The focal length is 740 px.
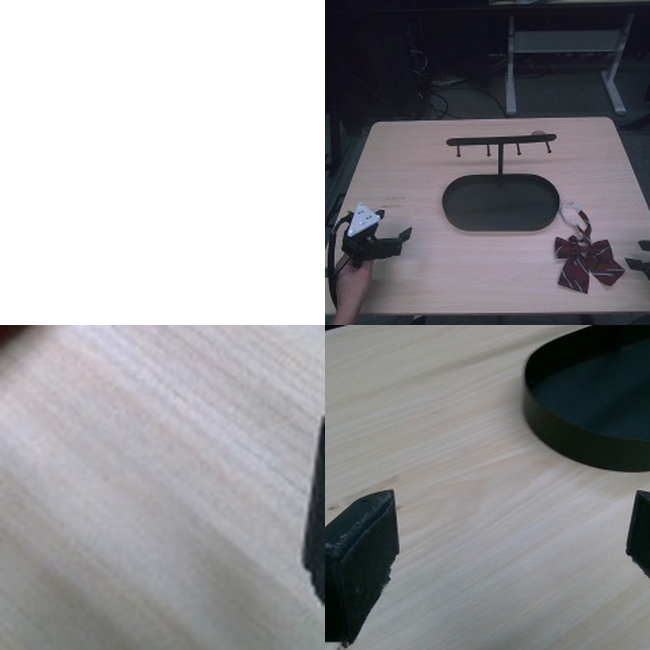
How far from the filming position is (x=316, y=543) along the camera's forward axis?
10.0 centimetres

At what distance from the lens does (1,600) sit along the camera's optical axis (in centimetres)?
12.5

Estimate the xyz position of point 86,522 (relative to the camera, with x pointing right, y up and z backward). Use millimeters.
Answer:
(-14, -6, -130)

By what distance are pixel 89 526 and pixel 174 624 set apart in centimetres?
2.2

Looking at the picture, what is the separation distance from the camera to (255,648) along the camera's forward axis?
0.419 ft

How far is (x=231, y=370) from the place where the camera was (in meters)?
0.141

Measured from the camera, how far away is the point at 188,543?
13.1 cm

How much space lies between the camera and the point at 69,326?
0.461 feet

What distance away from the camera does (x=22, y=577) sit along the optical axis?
127mm

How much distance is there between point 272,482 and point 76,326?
47 millimetres

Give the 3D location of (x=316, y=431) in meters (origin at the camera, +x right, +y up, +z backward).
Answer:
(0.027, 0.011, -0.140)

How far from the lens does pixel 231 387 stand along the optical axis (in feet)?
0.461

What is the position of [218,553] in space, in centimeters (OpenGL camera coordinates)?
(0.9, -1.1, -13.1)

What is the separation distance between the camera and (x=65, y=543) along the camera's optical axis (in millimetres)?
129

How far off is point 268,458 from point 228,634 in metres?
0.032
